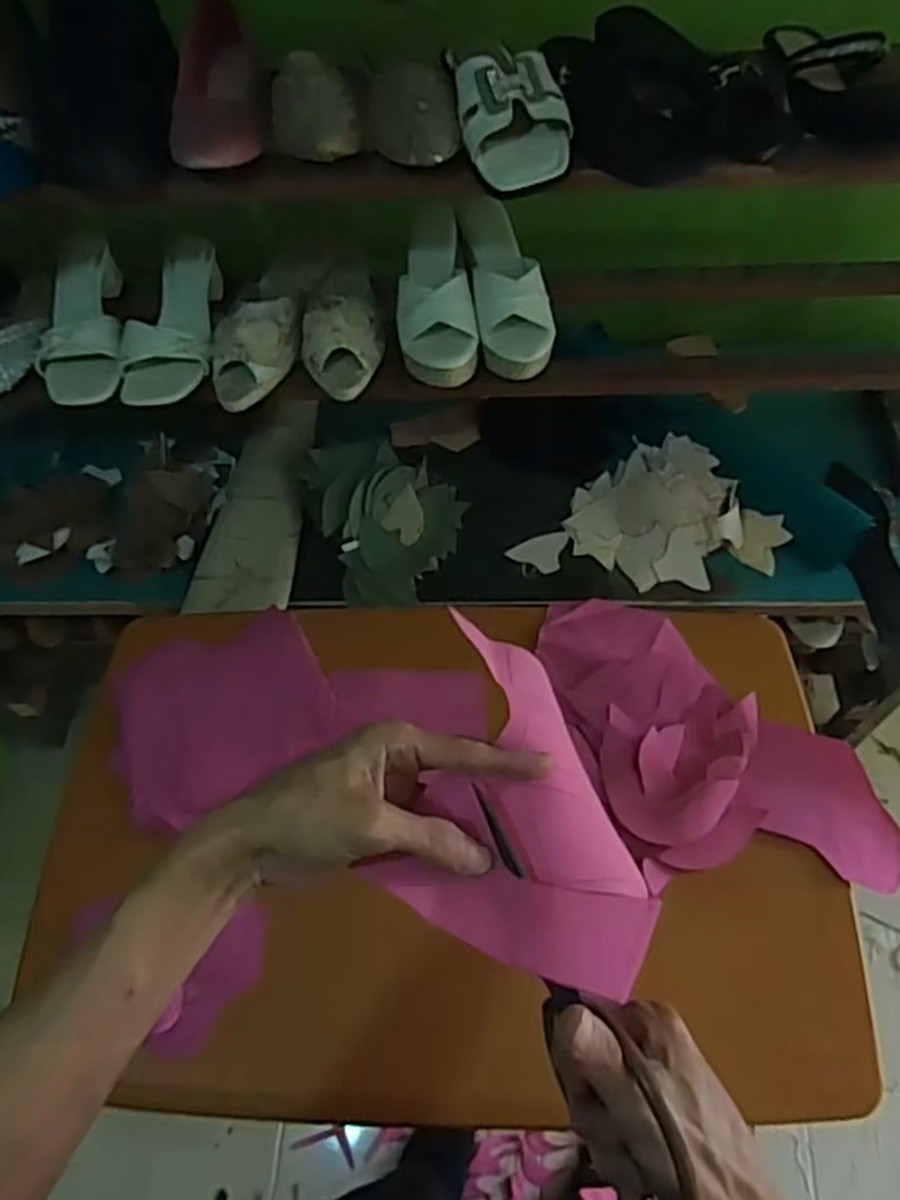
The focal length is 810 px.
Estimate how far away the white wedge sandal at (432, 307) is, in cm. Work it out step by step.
Edge pixels: (420, 210), (448, 388)
True span ~ 19.7 cm
Span in pixels = sqrt((448 - 420)**2 + (388 - 210)**2) = 180 px
Distance = focal length * true span / span in pixels = 810 * 19.7 / 180 = 88.7 cm
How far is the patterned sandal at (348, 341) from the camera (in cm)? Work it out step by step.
Edge pixels: (343, 265), (343, 402)
True span ~ 15.2 cm
Span in pixels = 402 - 265 = 137 px
Distance = focal length * true span / span in pixels = 810 * 15.2 / 137 = 89.9 cm
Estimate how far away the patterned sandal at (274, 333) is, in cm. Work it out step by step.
Edge pixels: (286, 254), (231, 412)
True span ~ 18.3 cm
Span in pixels = sqrt((286 - 231)**2 + (412 - 254)**2) = 167 px
Distance = focal length * true span / span in pixels = 810 * 18.3 / 167 = 88.8 cm
